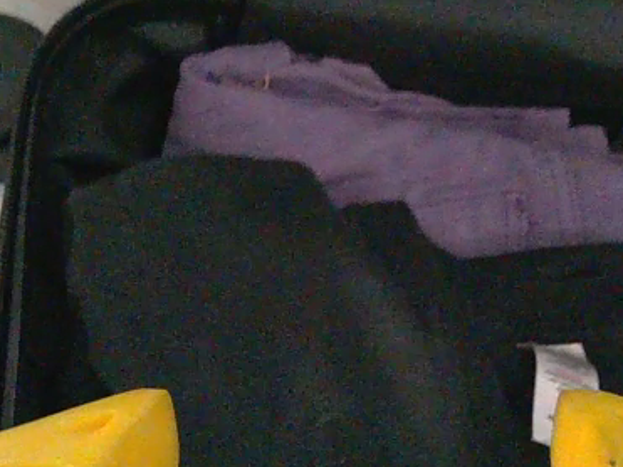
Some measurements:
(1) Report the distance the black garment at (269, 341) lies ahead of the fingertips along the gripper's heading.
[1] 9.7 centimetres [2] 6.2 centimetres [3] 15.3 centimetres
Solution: 1
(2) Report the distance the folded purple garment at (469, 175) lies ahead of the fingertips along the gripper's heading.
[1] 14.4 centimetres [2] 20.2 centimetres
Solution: 2
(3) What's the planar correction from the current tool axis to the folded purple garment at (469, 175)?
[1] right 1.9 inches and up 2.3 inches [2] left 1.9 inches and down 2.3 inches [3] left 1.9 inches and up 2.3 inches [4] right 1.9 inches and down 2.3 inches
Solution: 4
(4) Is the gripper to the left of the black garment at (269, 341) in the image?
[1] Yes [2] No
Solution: 2
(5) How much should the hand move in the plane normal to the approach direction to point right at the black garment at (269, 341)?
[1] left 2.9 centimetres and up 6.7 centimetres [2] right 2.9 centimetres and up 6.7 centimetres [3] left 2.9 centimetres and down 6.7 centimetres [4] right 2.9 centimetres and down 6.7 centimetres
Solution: 3
